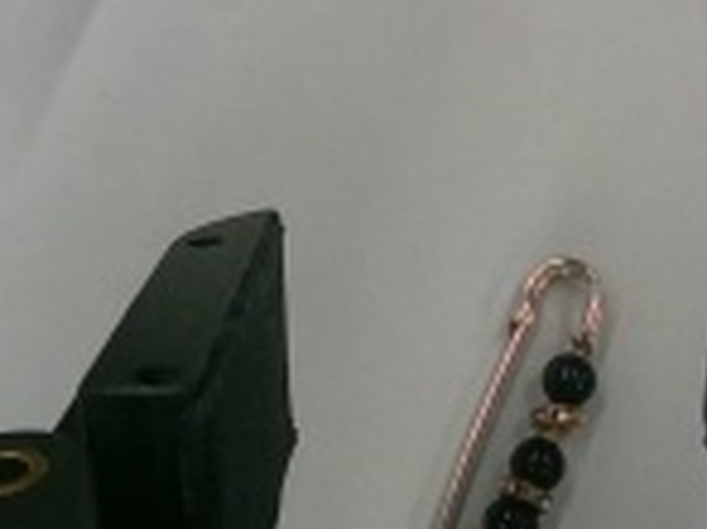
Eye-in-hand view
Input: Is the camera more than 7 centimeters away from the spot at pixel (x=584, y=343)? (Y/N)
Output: Y
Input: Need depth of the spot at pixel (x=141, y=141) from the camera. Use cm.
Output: approx. 17.0 centimeters
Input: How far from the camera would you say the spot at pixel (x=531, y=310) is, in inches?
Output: approx. 6.0 inches
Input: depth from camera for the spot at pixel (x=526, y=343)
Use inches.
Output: approx. 6.0 inches
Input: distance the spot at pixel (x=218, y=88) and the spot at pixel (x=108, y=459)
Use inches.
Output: approx. 4.1 inches
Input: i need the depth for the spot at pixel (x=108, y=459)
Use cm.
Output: approx. 7.8 centimeters
